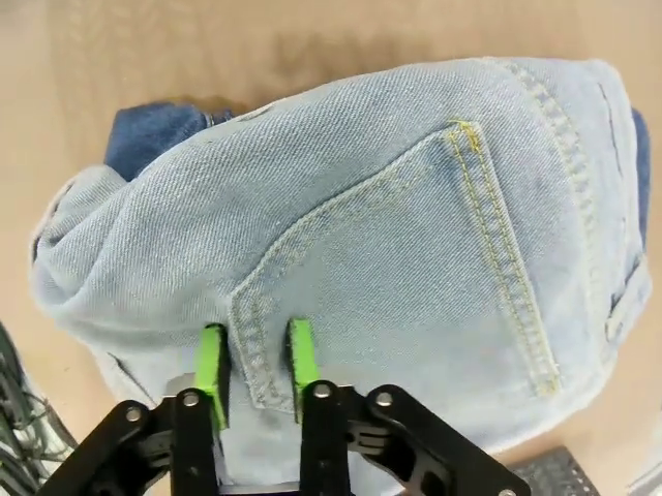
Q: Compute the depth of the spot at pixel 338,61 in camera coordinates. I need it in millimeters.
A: 145 mm or so.
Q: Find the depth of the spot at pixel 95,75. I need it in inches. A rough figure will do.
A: Depth: 5 in.
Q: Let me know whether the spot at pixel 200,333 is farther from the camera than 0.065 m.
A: yes
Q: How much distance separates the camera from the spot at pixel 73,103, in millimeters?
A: 143 mm or so.
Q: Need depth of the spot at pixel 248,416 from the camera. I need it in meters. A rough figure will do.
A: Around 0.15 m.
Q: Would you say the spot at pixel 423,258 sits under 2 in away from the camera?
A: no
